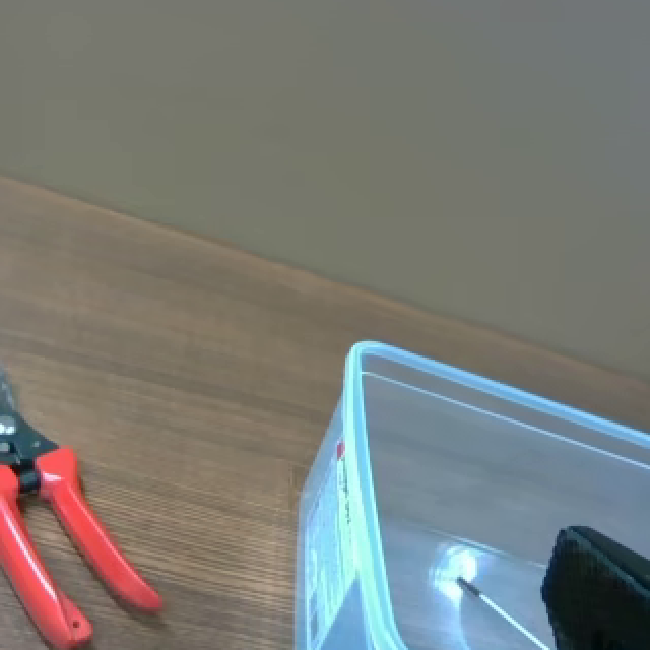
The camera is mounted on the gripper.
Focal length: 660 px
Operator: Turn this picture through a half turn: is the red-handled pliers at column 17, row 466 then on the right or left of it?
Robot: Right
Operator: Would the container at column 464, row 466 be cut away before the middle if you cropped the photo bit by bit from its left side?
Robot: No
